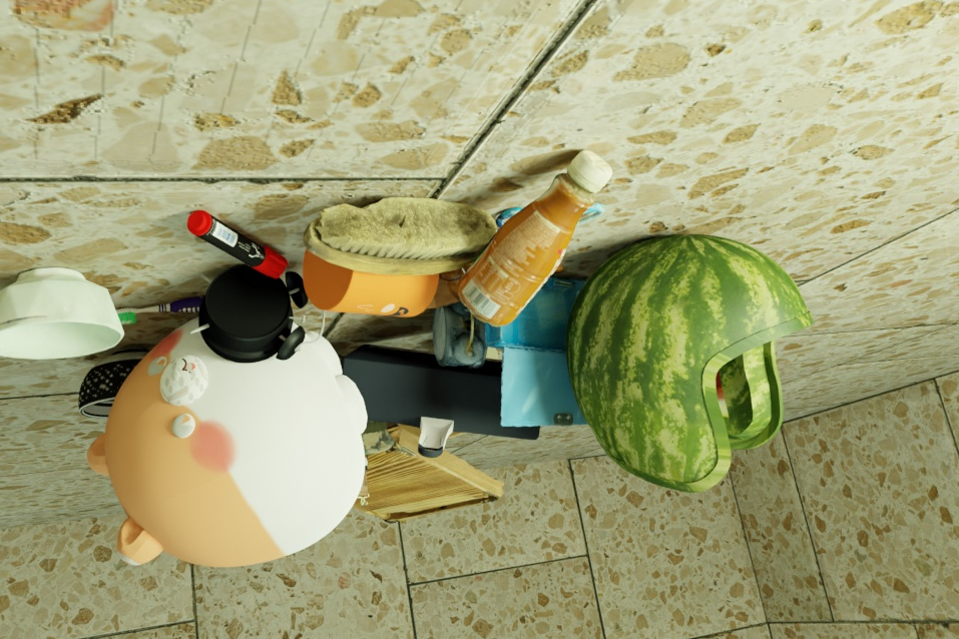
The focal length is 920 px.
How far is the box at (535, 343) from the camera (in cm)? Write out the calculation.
Edge pixels: (550, 278), (552, 424)
Actual span across the view ≈ 16.7 cm
Apparent span = √((552 - 550)² + (424 - 278)²) = 146 px
Distance from the camera = focal length · actual span / apparent span = 920 · 16.7 / 146 = 105.2 cm
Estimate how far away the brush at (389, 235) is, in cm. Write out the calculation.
Edge pixels: (304, 233), (495, 233)
Actual span across the view ≈ 16.0 cm
Apparent span = 495 - 304 = 191 px
Distance from the camera = focal length · actual span / apparent span = 920 · 16.0 / 191 = 77.1 cm
